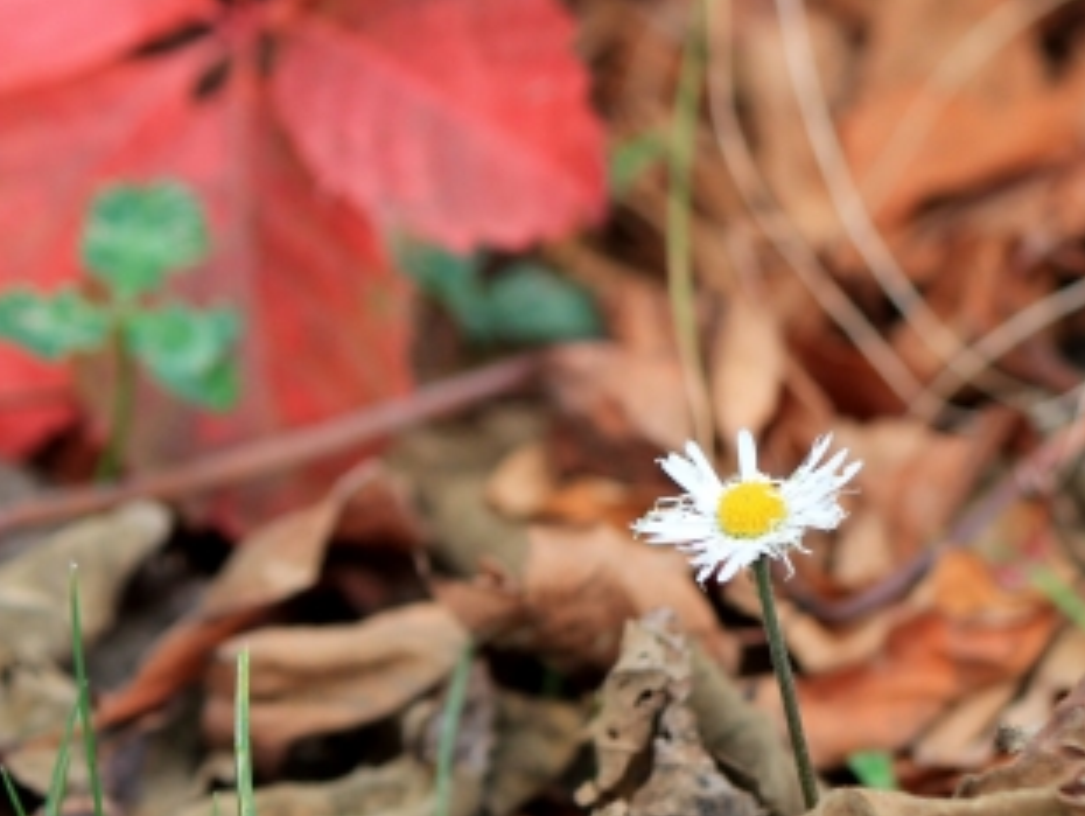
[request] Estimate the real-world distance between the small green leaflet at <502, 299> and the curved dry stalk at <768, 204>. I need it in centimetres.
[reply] approximately 3.8 cm
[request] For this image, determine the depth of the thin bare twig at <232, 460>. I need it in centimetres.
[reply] approximately 28.8 cm
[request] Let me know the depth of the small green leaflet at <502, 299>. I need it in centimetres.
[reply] approximately 31.2 cm
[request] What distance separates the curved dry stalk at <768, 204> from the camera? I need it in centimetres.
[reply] approximately 32.8 cm
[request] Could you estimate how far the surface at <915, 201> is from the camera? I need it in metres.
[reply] approximately 0.324 m
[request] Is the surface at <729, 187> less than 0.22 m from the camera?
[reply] no
